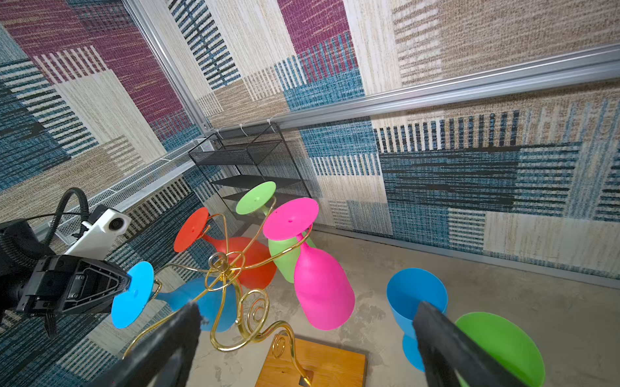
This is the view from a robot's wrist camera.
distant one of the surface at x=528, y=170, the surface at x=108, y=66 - the surface at x=108, y=66
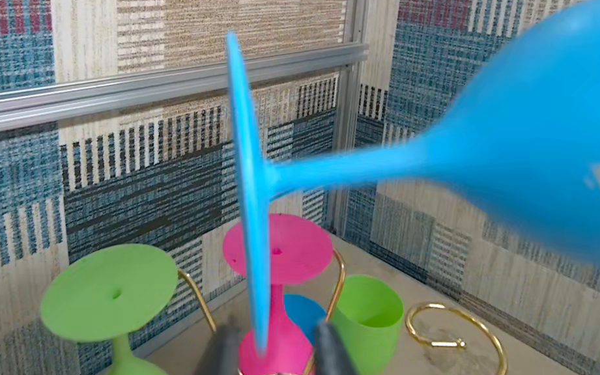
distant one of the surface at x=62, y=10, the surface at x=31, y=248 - the surface at x=31, y=248
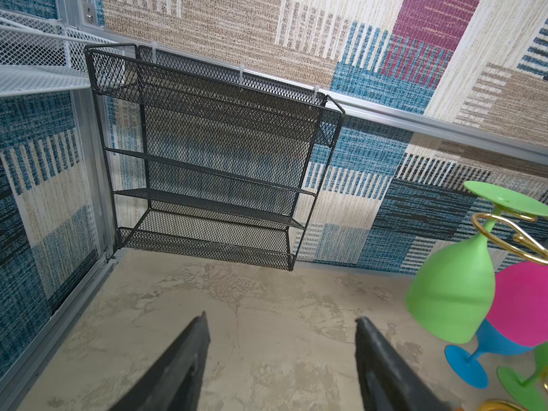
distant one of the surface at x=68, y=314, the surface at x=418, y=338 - the surface at x=418, y=338
